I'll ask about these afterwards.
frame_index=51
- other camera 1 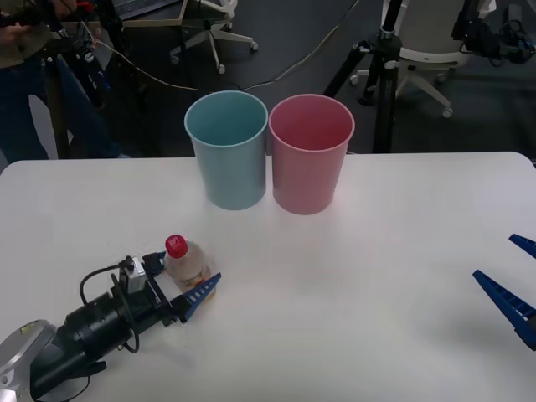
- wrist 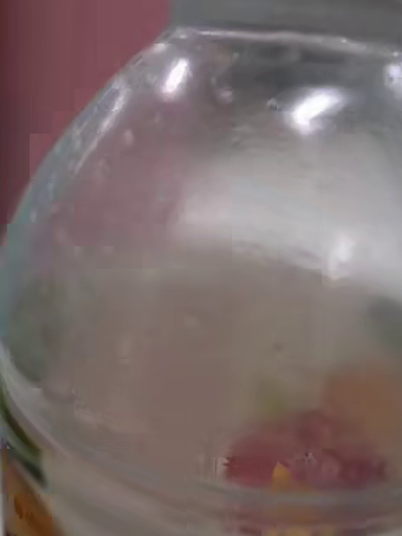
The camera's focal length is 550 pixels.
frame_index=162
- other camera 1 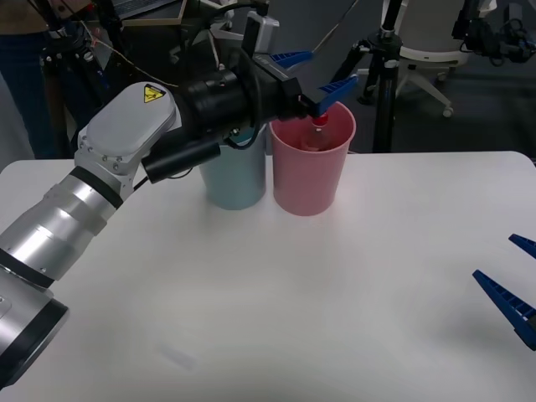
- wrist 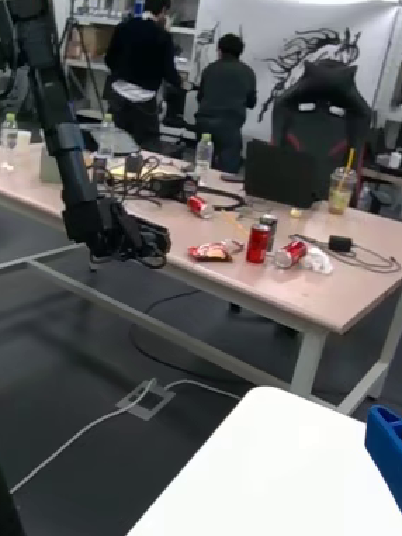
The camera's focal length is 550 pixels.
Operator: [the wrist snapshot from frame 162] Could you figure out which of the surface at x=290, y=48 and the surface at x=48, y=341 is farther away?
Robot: The surface at x=290, y=48 is more distant.
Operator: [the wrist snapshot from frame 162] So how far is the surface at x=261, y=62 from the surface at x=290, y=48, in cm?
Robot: Estimated: 33 cm.
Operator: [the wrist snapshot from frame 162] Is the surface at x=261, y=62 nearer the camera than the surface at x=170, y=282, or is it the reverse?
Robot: the surface at x=170, y=282
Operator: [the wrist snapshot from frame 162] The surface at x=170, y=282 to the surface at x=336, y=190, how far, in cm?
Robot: approx 131 cm
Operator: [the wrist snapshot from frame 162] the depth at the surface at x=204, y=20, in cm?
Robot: It's 602 cm away.
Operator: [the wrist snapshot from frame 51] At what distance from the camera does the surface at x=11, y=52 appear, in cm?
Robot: Estimated at 30 cm.
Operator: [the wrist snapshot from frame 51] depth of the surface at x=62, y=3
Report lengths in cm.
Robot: Somewhere near 28 cm.
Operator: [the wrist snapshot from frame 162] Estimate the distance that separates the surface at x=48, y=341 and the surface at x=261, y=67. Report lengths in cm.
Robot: The distance is about 438 cm.
